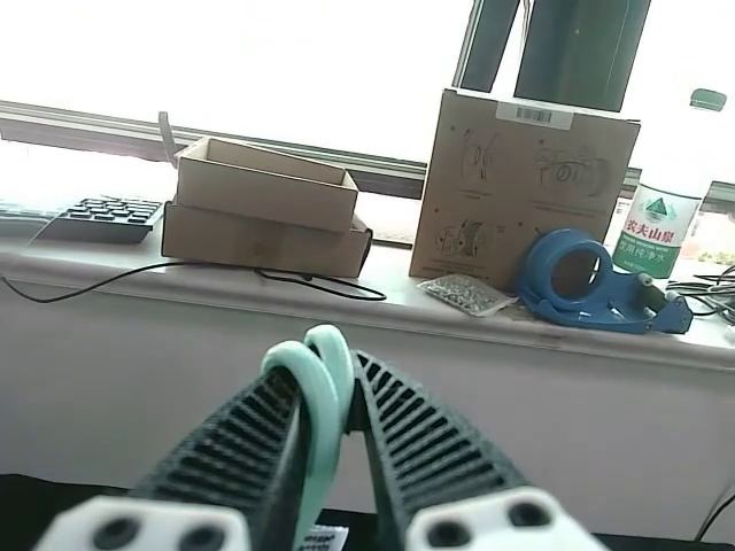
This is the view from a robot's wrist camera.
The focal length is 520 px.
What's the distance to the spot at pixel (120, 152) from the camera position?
approx. 95.3 centimetres
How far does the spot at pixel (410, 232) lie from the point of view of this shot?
approx. 69.8 centimetres
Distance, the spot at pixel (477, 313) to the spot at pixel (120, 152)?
approx. 78.2 centimetres
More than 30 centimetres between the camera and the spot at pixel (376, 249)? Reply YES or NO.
YES
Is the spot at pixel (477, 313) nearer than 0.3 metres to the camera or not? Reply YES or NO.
NO
